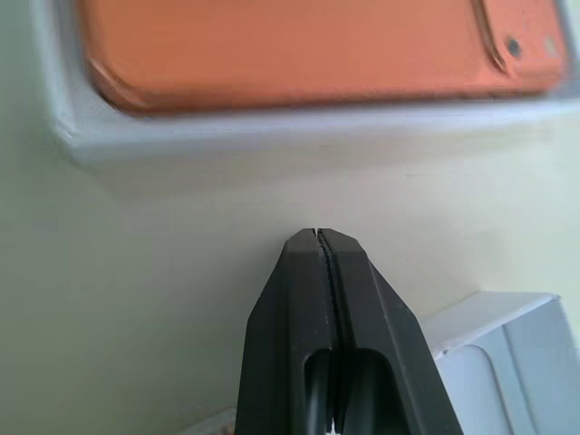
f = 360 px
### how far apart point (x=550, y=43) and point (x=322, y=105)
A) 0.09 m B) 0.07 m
A)

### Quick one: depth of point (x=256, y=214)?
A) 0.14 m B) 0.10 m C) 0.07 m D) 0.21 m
B)

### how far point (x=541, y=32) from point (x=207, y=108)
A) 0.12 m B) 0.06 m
A)

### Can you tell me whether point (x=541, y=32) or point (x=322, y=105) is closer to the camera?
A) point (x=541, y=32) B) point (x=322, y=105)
B)

